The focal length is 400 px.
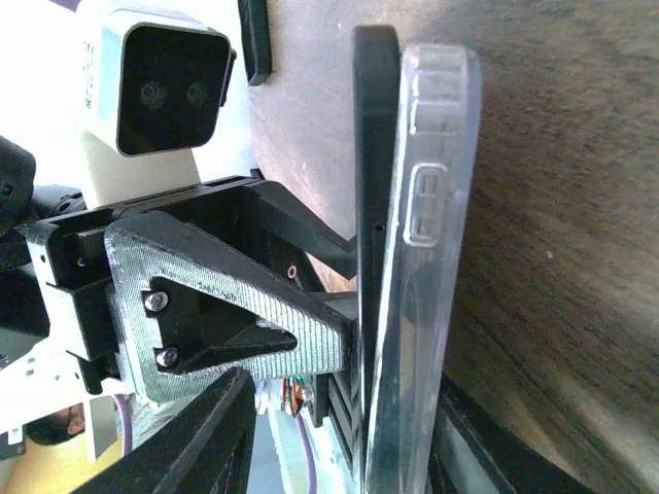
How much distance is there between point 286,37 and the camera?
0.892ft

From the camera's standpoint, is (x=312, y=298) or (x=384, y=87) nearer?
(x=384, y=87)

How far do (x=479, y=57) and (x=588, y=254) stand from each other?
0.169 feet

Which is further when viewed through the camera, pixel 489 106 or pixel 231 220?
pixel 231 220

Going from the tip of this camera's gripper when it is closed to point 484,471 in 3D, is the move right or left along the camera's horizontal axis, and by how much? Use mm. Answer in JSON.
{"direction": "right", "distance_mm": 21}

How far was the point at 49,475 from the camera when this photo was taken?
2923 mm

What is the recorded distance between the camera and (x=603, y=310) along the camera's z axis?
72mm

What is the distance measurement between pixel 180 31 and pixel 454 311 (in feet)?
0.40

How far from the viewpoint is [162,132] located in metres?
0.14

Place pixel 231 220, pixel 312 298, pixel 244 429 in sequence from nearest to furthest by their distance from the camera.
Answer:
pixel 244 429
pixel 312 298
pixel 231 220

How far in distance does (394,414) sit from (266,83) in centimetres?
35.9

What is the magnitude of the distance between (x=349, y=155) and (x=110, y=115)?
9.8cm

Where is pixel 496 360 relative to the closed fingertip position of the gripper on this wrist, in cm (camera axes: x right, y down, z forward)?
(4.2, -0.5, 0.8)

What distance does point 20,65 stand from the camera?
1.551 feet

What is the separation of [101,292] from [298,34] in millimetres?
189

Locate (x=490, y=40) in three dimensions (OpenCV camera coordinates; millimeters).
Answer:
(37, -46, 89)

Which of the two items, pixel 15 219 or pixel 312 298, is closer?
pixel 312 298

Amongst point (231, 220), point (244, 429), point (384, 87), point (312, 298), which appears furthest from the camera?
point (231, 220)

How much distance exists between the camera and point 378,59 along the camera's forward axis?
6.3cm

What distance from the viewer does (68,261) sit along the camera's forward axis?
0.424 ft

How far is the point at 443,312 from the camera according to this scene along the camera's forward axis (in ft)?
0.21

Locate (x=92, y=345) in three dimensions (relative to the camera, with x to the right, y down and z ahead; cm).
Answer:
(-8.0, 3.3, 13.5)

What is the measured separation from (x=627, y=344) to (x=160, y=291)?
12.0 cm

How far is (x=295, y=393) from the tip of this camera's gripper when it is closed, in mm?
268

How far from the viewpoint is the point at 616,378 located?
0.233 ft

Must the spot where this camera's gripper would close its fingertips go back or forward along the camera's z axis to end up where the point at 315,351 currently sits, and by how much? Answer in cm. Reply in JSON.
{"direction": "forward", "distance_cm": 2.1}

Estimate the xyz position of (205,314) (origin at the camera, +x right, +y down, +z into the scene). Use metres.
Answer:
(-0.049, 0.027, 0.160)
